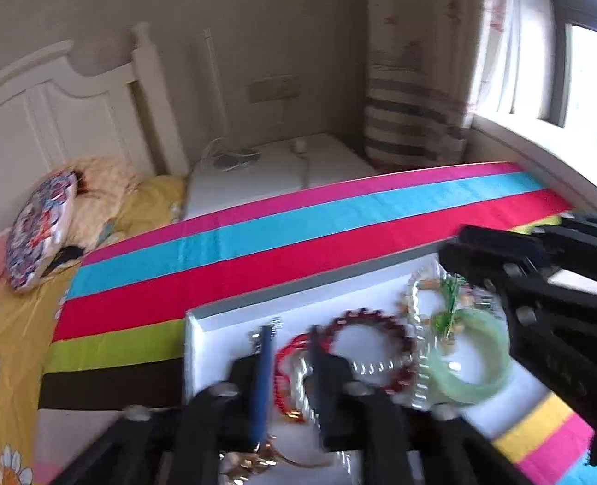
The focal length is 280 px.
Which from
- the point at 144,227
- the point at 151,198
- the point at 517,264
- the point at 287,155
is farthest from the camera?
the point at 287,155

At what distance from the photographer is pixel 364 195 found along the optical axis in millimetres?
374

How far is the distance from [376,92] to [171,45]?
2.162 ft

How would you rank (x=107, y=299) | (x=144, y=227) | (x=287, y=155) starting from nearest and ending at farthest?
(x=107, y=299) < (x=144, y=227) < (x=287, y=155)

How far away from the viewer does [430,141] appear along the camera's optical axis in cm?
69.1

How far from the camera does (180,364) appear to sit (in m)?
0.208

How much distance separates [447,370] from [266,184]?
654 millimetres

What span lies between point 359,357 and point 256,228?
0.200m

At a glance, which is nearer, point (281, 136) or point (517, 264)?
point (517, 264)

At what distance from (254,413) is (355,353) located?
146 mm

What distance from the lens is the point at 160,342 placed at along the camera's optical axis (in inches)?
8.90

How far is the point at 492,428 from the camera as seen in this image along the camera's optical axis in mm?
133

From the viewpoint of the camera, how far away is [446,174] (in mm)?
409

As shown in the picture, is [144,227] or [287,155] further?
[287,155]

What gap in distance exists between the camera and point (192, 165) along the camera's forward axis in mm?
959

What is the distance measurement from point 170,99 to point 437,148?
2.720 feet

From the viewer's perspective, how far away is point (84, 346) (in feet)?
0.735

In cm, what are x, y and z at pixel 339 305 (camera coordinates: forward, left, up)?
(23.4, -3.5, -5.3)

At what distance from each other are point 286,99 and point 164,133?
1.427 feet

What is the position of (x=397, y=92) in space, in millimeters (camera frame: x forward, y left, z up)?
(670, -271, 415)

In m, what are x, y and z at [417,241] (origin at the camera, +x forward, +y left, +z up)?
(0.296, -0.132, 0.003)

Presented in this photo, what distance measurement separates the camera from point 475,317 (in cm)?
19.0

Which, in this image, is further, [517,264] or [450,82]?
[450,82]
